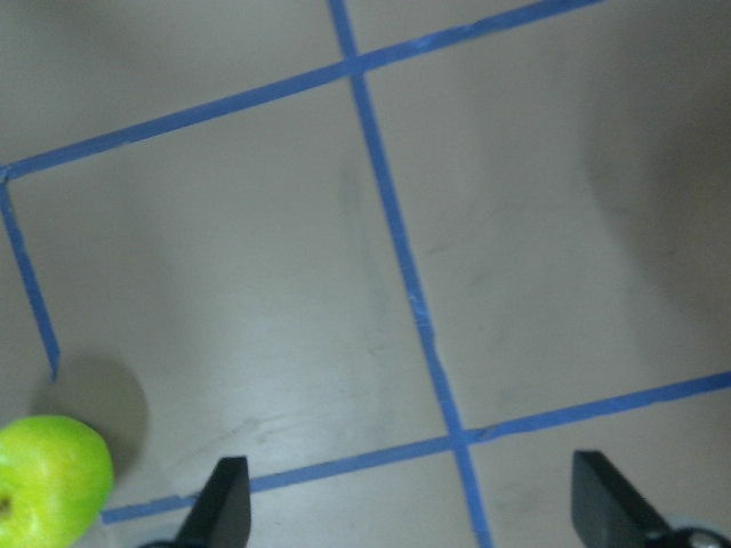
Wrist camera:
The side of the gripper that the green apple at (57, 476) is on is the left.
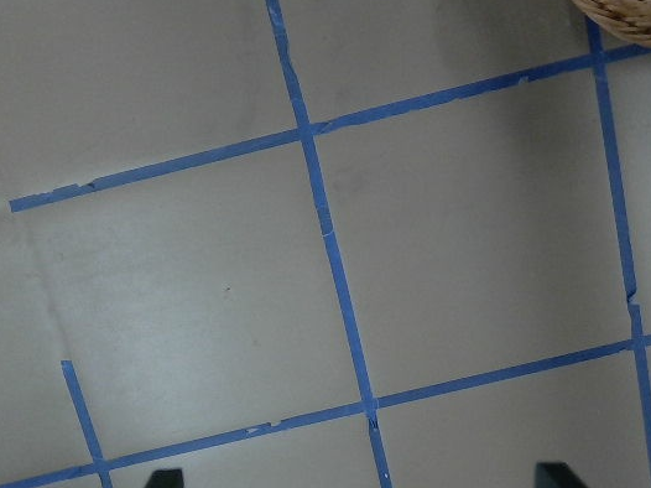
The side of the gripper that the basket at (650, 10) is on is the right.
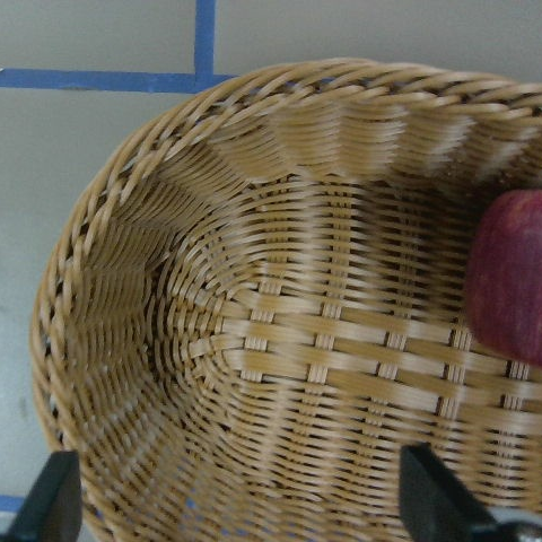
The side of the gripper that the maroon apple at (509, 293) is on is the right.
